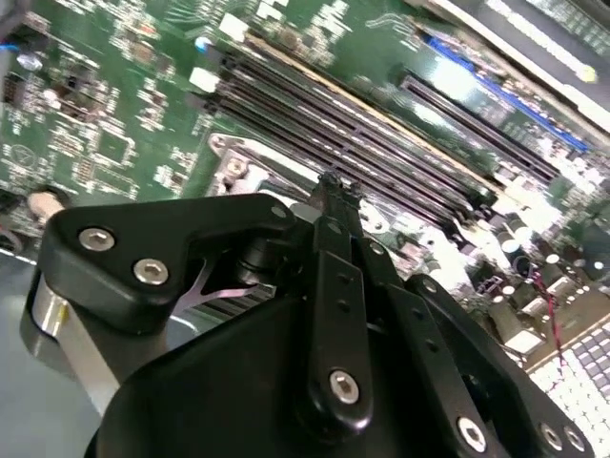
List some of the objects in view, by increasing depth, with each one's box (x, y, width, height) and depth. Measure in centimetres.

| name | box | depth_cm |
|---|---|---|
| blue connector strip | [425, 36, 164, 117] | 14.9 |
| black memory slot | [401, 75, 158, 109] | 16.9 |
| black memory slot | [231, 81, 232, 132] | 17.3 |
| black memory slot | [217, 98, 230, 129] | 17.8 |
| green circuit board | [0, 0, 541, 205] | 18.4 |
| black memory slot | [232, 56, 237, 149] | 18.6 |
| perforated metal panel | [531, 323, 79, 135] | 18.7 |
| red wire | [533, 272, 32, 117] | 19.8 |

